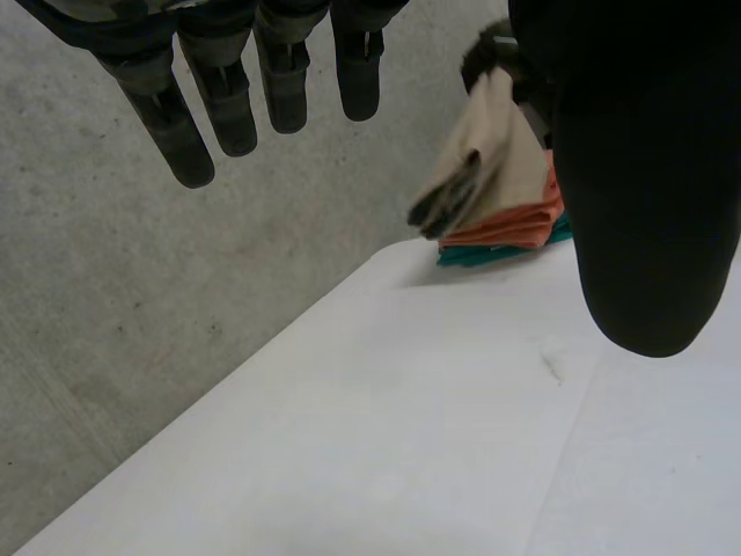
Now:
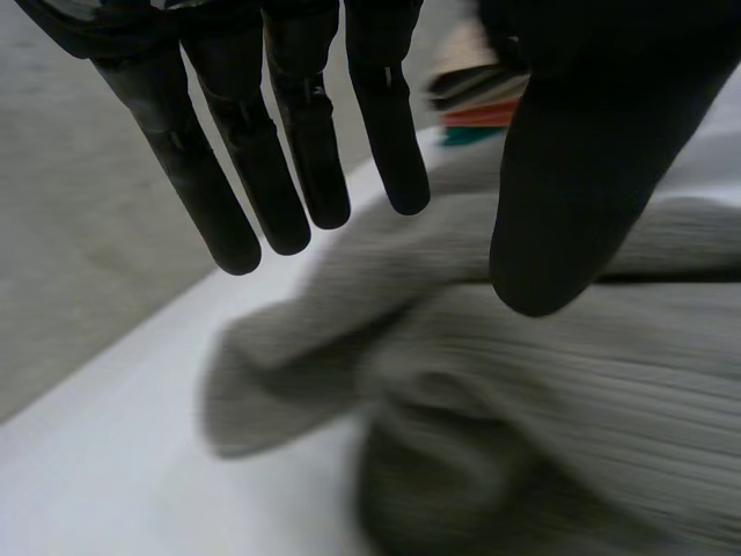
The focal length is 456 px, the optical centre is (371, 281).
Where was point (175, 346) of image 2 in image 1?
[186, 499]
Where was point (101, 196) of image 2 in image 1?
[91, 320]
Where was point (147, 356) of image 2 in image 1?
[148, 510]
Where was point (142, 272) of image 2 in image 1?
[130, 401]
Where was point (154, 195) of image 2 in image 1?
[147, 316]
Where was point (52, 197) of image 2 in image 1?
[38, 325]
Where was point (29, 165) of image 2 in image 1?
[16, 291]
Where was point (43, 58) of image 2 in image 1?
[44, 181]
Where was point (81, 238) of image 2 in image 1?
[66, 367]
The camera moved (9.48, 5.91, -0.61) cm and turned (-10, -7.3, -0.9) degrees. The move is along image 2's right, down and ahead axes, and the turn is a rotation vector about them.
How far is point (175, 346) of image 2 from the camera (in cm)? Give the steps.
In image 1: (186, 499)
Lens distortion: small
Without the rotation = (186, 499) rotated by (10, 7.3, 0.9) degrees = (257, 399)
Shift in x = 257 - 175 = 82 px
Pixels from centre = 257 - 371 = -114 px
Depth = (focal length · move right - pixels from centre · move ahead) / shift = (456 · 9.48 - (-114) · (-0.61)) / 82 = (4322.88 - 69.54) / 82 = 4253.34 / 82 = 51.9 cm
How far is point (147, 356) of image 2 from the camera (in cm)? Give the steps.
In image 1: (148, 510)
Lens distortion: small
Without the rotation = (148, 510) rotated by (10, 7.3, 0.9) degrees = (225, 406)
Shift in x = 225 - 147 = 78 px
Pixels from centre = 225 - 371 = -146 px
Depth = (focal length · move right - pixels from centre · move ahead) / shift = (456 · 9.48 - (-146) · (-0.61)) / 78 = (4322.88 - 89.06) / 78 = 4233.82 / 78 = 54.3 cm
